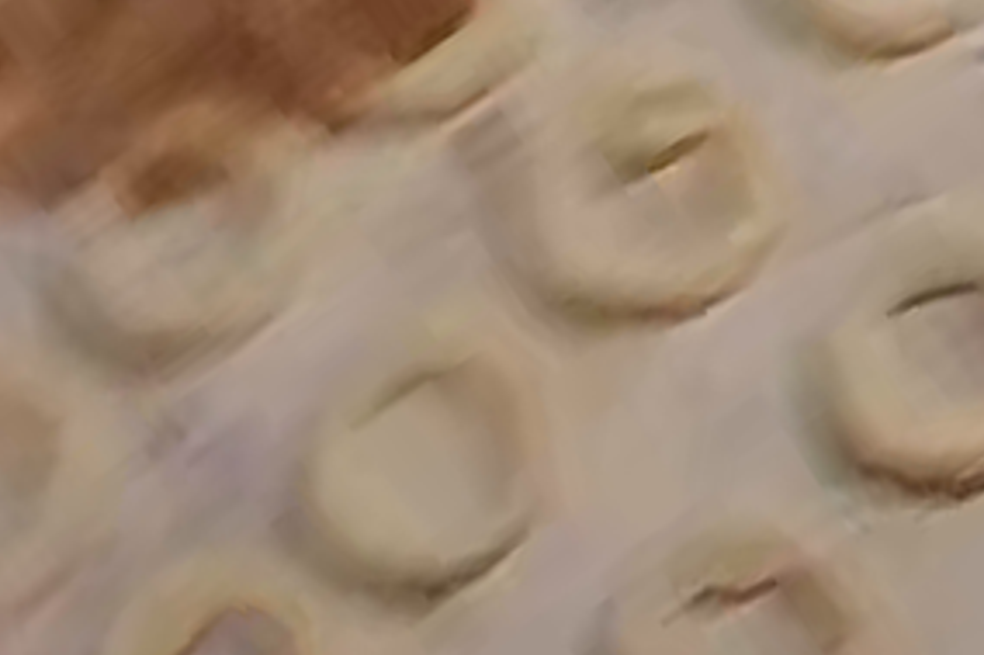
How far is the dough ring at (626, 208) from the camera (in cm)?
56.9
